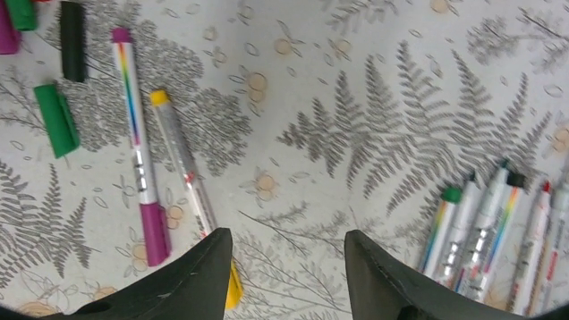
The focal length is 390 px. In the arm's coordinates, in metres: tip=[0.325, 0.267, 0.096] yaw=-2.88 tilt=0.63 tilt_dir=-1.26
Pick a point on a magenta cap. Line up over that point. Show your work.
Magenta cap: at (5, 36)
Spot straight below the gripper: (294, 184)
Error right in the image ~ -0.158 m
Error up in the image ~ 0.086 m
Image right, in the arm's axes = (cos(yaw), sin(yaw)) = (cos(-2.88), sin(-2.88)) = (-0.966, -0.259)
Image up, in the arm's axes = (-sin(yaw), cos(yaw)) = (0.259, -0.966)
Move = error right * image right + error up * image up = -0.158 * (-0.966, -0.259) + 0.086 * (0.259, -0.966) = (0.175, -0.042) m
Goal = tip + move = (0.325, 0.267) + (0.175, -0.042) = (0.500, 0.225) m
Length of the move = sqrt(0.175**2 + (-0.042)**2) = 0.180 m
Lined up already (within 0.02 m)? 0.180 >= 0.02, so no
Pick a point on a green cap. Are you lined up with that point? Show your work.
Green cap: at (53, 103)
Spot straight below the gripper: (294, 184)
Error right in the image ~ -0.138 m
Error up in the image ~ 0.049 m
Image right, in the arm's axes = (cos(yaw), sin(yaw)) = (cos(-2.88), sin(-2.88)) = (-0.966, -0.259)
Image up, in the arm's axes = (-sin(yaw), cos(yaw)) = (0.259, -0.966)
Move = error right * image right + error up * image up = -0.138 * (-0.966, -0.259) + 0.049 * (0.259, -0.966) = (0.146, -0.012) m
Goal = tip + move = (0.325, 0.267) + (0.146, -0.012) = (0.471, 0.255) m
Length of the move = sqrt(0.146**2 + (-0.012)**2) = 0.146 m
Lined up (within 0.02 m)? 0.146 >= 0.02, so no
